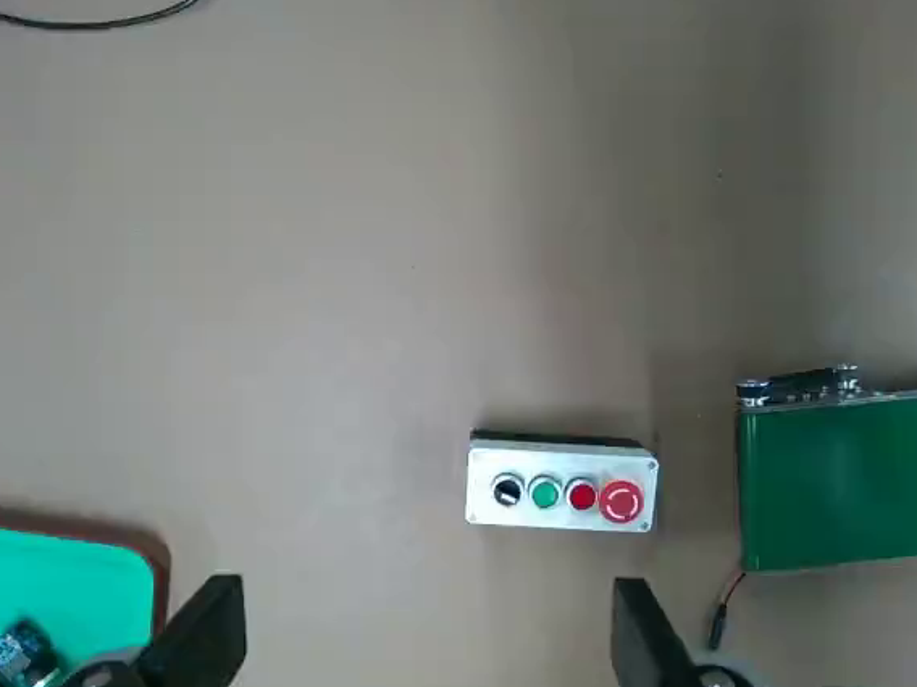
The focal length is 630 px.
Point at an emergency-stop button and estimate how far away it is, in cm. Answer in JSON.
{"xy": [619, 497], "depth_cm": 54.7}
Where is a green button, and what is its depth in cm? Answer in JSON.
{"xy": [544, 492], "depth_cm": 55.5}
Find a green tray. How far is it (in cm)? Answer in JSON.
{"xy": [87, 592], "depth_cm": 64.2}
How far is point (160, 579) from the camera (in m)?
0.65
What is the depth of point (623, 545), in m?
0.65
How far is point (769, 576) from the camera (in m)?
0.65
